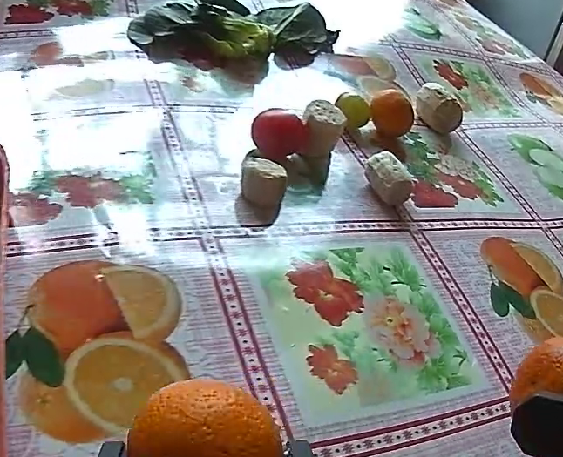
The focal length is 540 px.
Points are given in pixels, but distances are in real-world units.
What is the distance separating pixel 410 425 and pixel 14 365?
16.1 centimetres

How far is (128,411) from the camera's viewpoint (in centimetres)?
18.1

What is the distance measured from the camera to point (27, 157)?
0.282m

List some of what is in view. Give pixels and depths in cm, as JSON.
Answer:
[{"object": "tomato", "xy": [280, 131], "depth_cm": 31.7}, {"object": "green fruit", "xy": [352, 104], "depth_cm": 37.8}]

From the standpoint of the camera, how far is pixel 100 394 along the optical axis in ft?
0.599

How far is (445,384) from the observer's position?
228 millimetres

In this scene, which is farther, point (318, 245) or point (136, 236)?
point (318, 245)

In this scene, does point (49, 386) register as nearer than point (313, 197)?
Yes

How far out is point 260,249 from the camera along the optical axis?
266 millimetres

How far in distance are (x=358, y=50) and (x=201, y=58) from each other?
0.518 feet

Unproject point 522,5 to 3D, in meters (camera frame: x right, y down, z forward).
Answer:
(0.789, -0.739, 1.512)

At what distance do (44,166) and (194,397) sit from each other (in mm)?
220

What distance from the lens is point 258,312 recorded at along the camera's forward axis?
0.765 ft

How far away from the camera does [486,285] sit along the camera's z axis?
0.291 m

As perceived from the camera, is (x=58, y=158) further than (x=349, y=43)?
No

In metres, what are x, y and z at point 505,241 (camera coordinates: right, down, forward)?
(0.147, 0.004, 0.330)

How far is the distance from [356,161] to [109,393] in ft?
0.754

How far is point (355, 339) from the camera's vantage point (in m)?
0.235
